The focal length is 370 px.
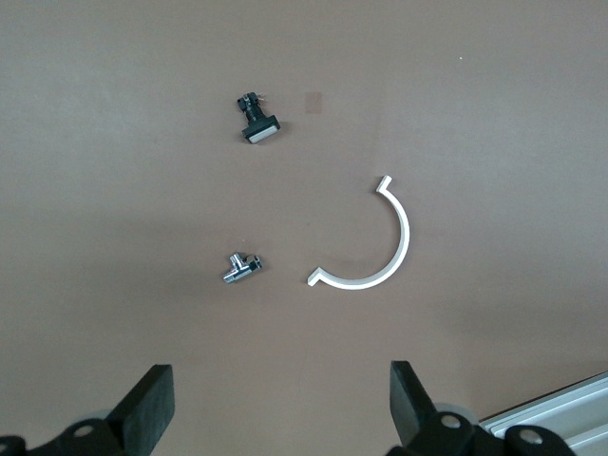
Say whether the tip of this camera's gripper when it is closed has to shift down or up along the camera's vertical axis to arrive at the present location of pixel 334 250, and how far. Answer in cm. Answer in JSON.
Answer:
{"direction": "up", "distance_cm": 3.5}

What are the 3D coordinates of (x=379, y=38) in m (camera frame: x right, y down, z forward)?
(0.102, -0.272, 0.514)

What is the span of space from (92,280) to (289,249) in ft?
1.019

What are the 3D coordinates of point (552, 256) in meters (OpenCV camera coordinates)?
(0.372, 0.038, 0.554)

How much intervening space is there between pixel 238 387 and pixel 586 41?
0.723 meters

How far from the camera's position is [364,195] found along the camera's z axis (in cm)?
54.5

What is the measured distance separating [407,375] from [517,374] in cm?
56.4

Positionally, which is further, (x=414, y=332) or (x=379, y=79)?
(x=414, y=332)

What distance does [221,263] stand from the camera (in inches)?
22.13

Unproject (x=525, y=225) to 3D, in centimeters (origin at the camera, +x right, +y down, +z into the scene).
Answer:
(32.8, -1.0, 54.8)

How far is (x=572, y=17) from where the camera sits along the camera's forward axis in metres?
0.507

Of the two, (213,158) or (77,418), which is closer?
(213,158)

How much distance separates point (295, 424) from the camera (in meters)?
0.599

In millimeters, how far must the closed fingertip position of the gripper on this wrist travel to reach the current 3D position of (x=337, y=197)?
402

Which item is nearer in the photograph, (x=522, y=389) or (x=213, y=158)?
(x=213, y=158)

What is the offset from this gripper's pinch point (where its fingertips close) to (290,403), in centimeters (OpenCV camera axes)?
(-1.7, 21.5, 42.9)

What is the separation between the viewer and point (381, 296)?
567 millimetres

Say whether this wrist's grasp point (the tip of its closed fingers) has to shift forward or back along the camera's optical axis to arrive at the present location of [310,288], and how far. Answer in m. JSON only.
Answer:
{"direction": "forward", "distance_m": 0.402}

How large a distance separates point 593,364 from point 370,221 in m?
0.421

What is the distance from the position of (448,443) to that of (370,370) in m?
0.519

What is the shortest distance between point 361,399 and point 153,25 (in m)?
0.643

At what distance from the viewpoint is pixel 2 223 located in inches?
21.93

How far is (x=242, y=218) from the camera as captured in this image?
552mm

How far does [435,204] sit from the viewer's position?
21.49 inches

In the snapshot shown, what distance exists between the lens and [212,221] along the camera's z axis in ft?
1.815
